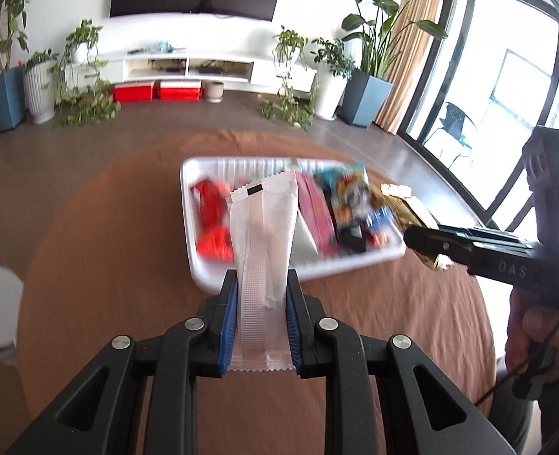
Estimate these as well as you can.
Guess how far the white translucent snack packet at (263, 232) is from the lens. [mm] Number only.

115

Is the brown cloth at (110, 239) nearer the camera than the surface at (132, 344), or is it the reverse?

surface at (132, 344)

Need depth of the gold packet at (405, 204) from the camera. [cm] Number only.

17.1

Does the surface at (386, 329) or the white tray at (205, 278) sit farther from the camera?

surface at (386, 329)

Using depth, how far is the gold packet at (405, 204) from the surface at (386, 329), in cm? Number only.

15.0

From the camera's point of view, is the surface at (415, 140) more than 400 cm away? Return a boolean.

false

